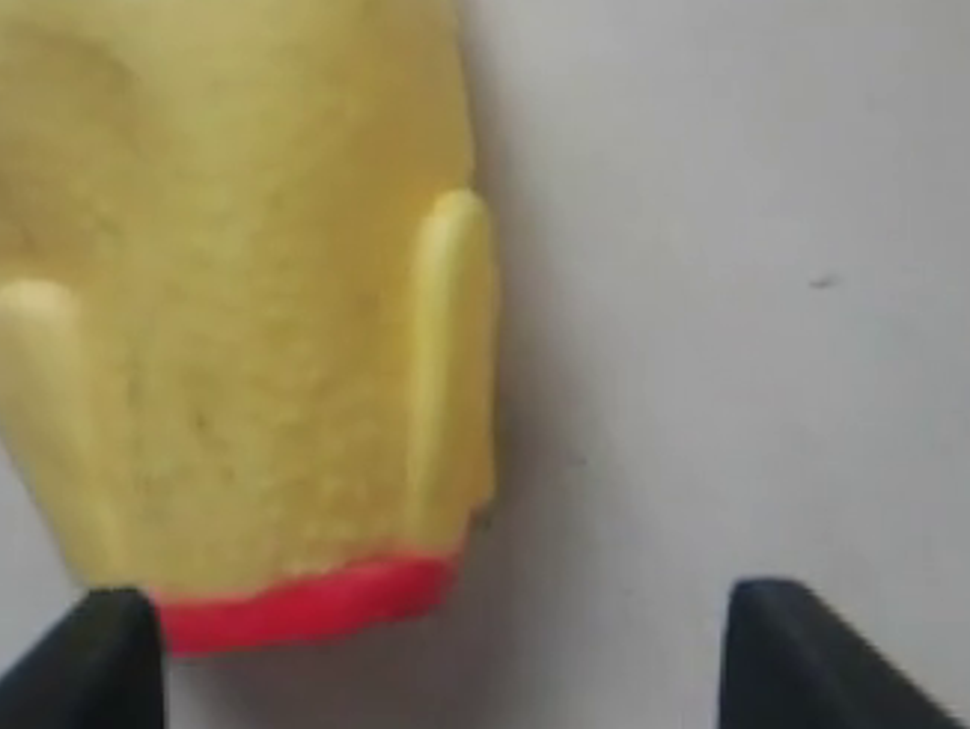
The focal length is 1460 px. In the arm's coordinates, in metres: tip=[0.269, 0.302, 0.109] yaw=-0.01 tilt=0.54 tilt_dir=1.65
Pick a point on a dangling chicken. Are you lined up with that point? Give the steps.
Dangling chicken: pixel (218, 227)
Where the gripper would land: (459, 623)
Gap right in the picture ≈ -0.032 m
Gap up in the picture ≈ 0.053 m
Picture right, in the arm's axes = (cos(yaw), sin(yaw)) = (cos(-0.01), sin(-0.01)) = (1.000, -0.010)
Picture up, in the arm's axes = (-sin(yaw), cos(yaw)) = (0.010, 1.000)
Move = gap right · picture right + gap up · picture up = -0.032 · (1.000, -0.010) + 0.053 · (0.010, 1.000) = (-0.031, 0.053) m
Target = tip + move = (0.269, 0.302) + (-0.031, 0.053) = (0.238, 0.355) m
Length of the move = √((-0.031)² + 0.053²) = 0.061 m
Lined up (within 0.02 m)? 0.061 ≥ 0.02, so no
